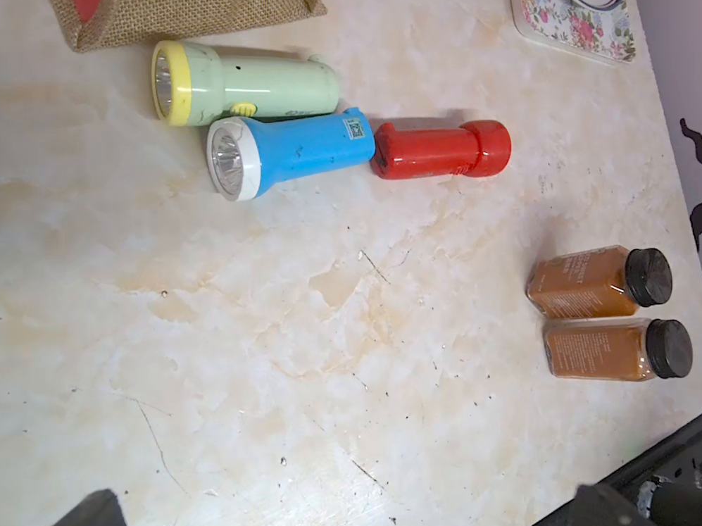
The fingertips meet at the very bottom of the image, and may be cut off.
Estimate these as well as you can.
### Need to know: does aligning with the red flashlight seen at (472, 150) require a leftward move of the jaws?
no

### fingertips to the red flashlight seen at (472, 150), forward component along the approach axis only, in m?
approx. 0.320 metres

